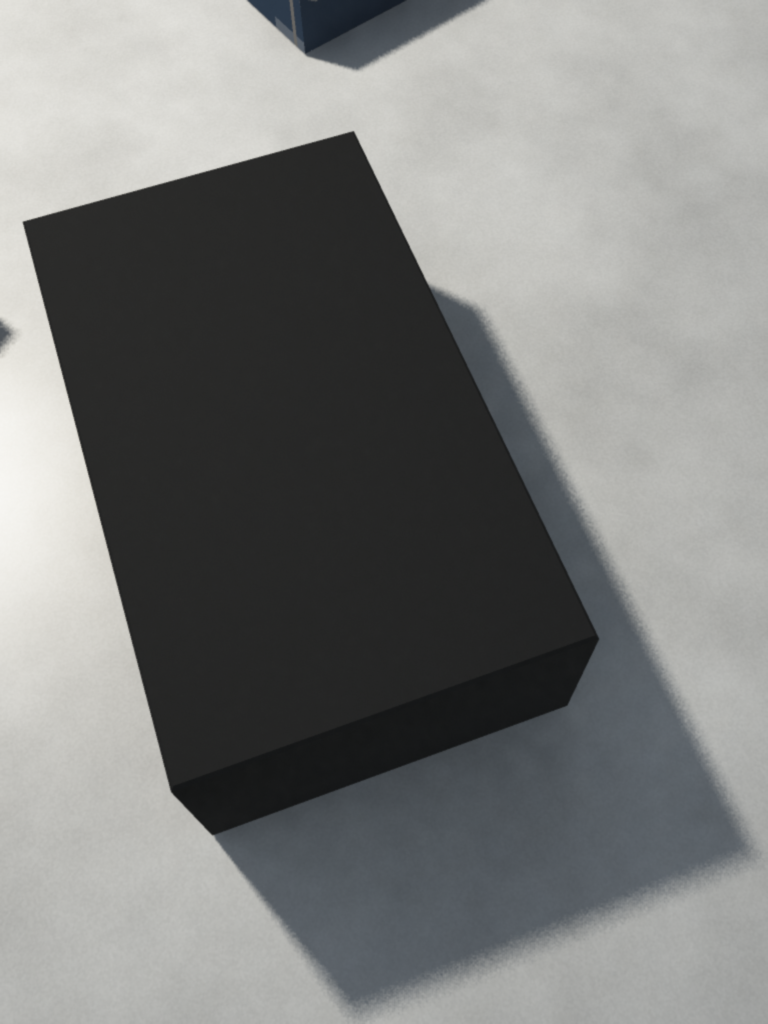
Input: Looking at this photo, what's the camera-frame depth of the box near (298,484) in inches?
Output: It's about 9.0 inches away.
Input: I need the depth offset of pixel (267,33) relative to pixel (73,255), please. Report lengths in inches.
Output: Estimated 4.3 inches.
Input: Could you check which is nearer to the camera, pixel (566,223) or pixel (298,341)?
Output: Closer: pixel (298,341)
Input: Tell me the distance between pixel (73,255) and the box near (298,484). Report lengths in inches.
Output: That's roughly 3.5 inches.
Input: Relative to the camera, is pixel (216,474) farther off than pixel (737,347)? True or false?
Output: False.
